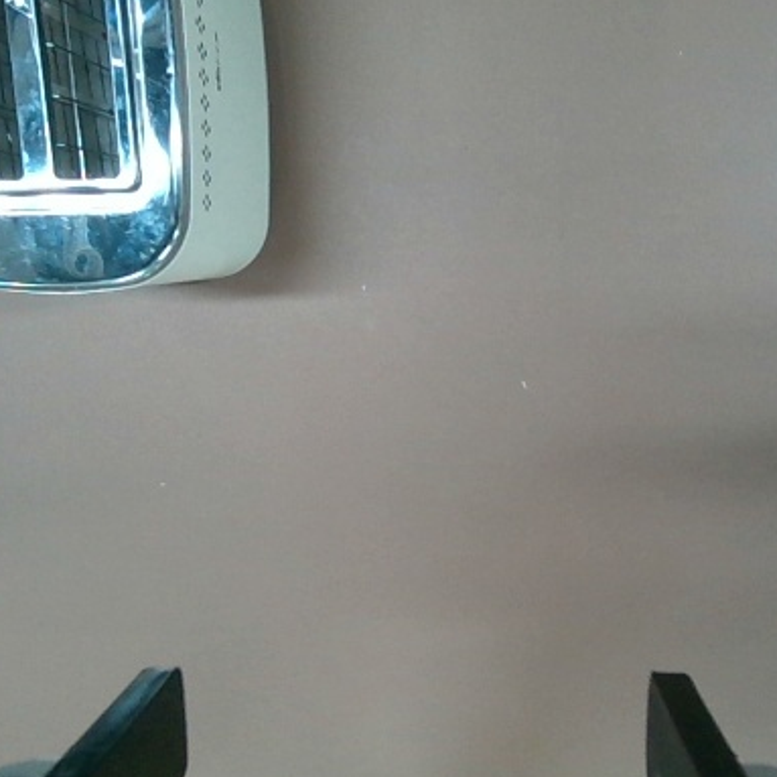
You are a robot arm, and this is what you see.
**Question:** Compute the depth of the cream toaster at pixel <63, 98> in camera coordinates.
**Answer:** 417 mm

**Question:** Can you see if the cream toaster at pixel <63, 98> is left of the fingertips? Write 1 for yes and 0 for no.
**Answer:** 1

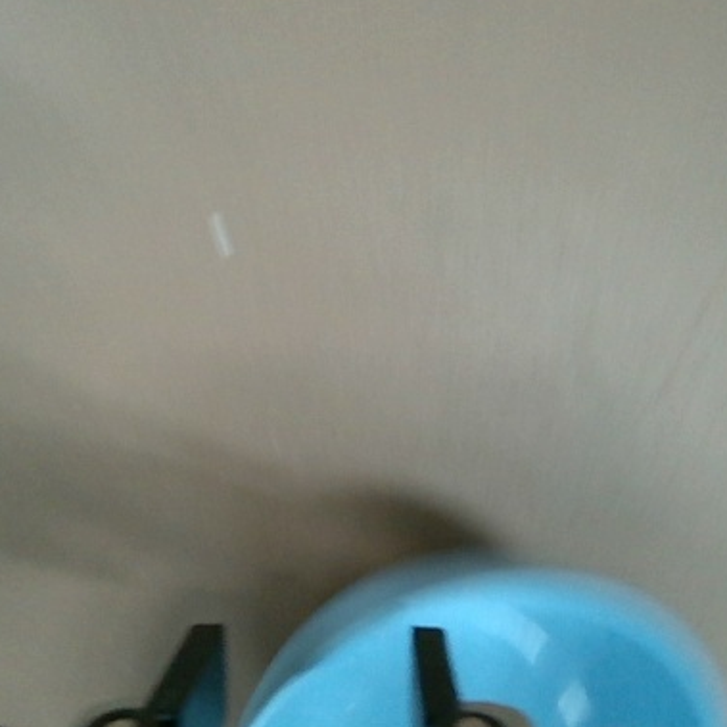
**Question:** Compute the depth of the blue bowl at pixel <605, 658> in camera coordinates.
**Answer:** 185 mm

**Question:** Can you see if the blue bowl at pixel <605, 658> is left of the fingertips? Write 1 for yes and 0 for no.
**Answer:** 0

